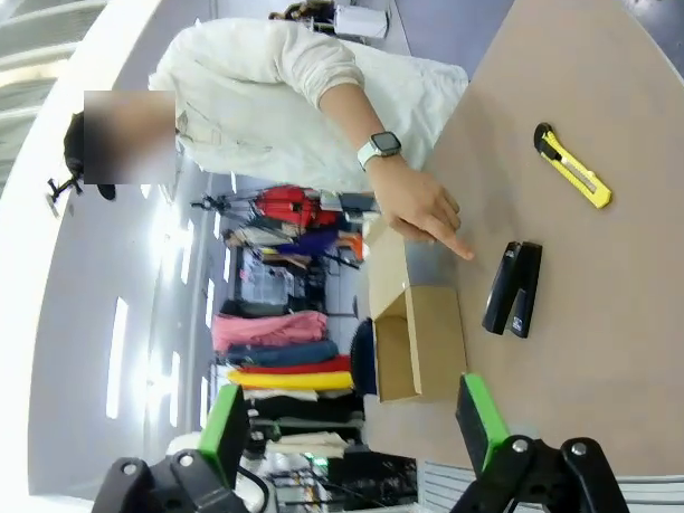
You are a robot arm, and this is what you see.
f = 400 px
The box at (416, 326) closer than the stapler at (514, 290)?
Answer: Nope
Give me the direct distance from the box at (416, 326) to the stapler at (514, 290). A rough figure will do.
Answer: Approximately 204 mm
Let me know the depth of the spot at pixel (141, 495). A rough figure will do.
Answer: Approximately 83 mm
